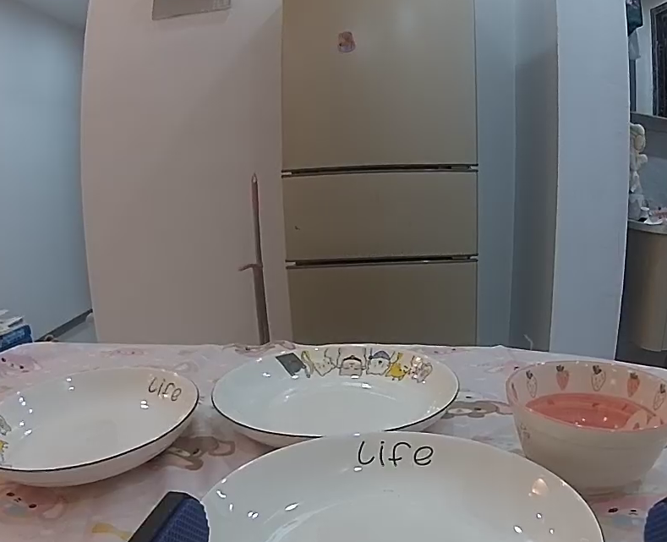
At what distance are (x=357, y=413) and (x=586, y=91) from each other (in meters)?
1.35

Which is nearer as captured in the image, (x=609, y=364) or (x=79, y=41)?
(x=609, y=364)

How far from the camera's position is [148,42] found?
72.59 inches

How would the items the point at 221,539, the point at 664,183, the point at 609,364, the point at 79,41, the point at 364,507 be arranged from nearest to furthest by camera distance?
the point at 221,539
the point at 364,507
the point at 609,364
the point at 664,183
the point at 79,41

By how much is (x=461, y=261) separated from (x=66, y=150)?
3351mm

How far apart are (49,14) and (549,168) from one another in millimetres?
3650

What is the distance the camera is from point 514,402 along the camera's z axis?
291mm

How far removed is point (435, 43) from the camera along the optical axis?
130.7 cm

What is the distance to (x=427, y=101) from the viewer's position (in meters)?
1.33

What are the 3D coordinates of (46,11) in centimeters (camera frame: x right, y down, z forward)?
(-217.9, -196.7, 307.4)

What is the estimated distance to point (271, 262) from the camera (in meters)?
1.71

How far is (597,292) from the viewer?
4.759 ft

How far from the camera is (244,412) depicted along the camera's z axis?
42.7 centimetres

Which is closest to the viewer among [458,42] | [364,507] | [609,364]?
[364,507]

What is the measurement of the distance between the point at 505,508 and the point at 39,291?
3.71 m

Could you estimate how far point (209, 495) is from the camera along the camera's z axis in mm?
257

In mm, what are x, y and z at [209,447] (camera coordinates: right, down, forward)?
(-98, 130, 370)

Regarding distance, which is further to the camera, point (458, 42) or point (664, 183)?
point (664, 183)

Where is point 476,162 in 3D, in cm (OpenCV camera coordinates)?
(37.6, -30.0, 135.2)

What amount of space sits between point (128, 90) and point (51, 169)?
1.95m

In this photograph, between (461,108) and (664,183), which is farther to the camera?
(664,183)

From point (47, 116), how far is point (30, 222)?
79.0cm

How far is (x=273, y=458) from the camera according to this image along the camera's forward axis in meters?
0.30
